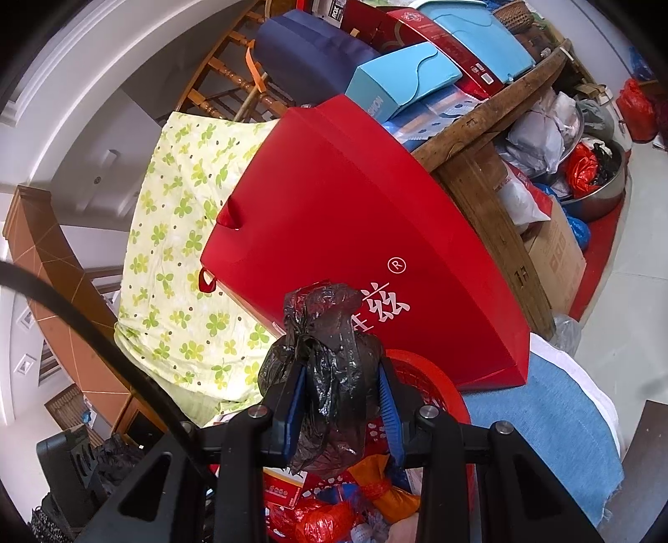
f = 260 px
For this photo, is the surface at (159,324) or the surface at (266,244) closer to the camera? the surface at (266,244)
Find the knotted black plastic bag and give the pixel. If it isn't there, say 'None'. (329,368)
